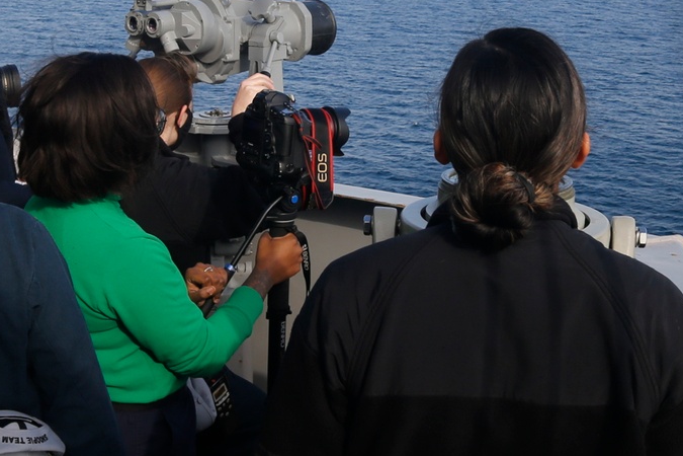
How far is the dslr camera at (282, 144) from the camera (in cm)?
233.6
